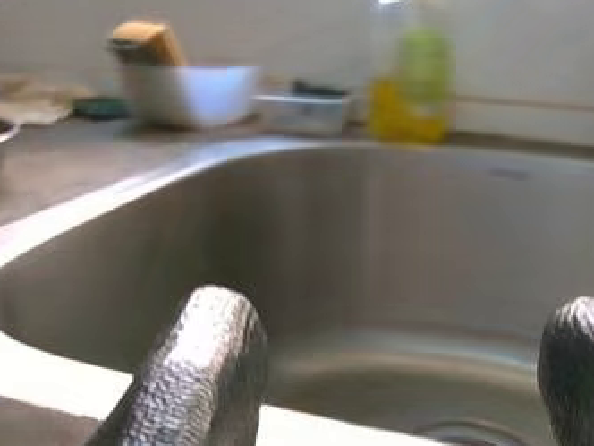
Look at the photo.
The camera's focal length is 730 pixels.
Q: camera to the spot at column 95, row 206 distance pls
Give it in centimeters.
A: around 41.2 centimeters
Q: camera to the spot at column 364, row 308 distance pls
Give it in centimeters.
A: around 63.3 centimeters
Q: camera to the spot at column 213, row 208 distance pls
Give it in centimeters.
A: around 52.0 centimeters
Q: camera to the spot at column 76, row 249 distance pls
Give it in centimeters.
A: around 38.1 centimeters
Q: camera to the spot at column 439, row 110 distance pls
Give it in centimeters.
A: around 60.8 centimeters
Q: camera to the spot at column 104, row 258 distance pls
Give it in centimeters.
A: around 40.6 centimeters
